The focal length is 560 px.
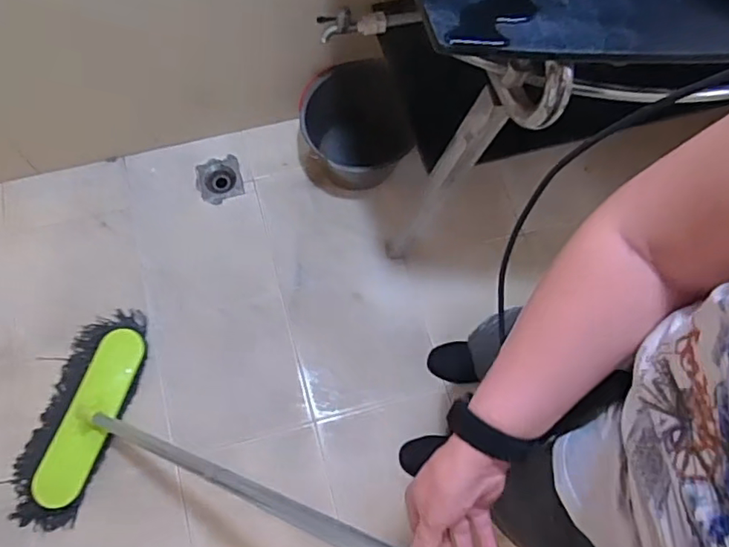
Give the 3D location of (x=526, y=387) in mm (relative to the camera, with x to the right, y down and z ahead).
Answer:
(114, 81, 408)

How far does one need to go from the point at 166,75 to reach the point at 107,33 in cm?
14.9

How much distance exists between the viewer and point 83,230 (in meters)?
1.282

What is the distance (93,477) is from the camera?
112.4 cm

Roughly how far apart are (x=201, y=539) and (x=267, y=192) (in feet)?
2.609

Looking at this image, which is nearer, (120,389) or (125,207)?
(120,389)

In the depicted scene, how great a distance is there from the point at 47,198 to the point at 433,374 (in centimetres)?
100.1

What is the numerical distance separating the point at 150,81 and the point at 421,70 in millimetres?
592

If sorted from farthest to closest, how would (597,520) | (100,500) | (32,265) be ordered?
(32,265)
(100,500)
(597,520)

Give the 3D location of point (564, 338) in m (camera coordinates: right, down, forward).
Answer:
(0.135, 0.044, 0.394)

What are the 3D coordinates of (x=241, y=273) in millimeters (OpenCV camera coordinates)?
(-290, 1, 1302)

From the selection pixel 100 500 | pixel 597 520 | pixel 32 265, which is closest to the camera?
pixel 597 520

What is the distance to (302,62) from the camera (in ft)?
4.250

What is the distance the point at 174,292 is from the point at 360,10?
746mm

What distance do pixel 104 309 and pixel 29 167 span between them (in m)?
0.394

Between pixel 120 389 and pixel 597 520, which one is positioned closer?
pixel 597 520

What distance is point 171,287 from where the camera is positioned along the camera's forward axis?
126.7cm

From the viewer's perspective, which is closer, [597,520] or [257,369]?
[597,520]

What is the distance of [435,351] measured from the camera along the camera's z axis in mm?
1285

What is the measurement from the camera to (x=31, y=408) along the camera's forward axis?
3.857ft

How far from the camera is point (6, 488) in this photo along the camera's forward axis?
1.125 metres

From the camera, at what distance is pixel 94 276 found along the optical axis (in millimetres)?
1253

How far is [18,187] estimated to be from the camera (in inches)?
50.76
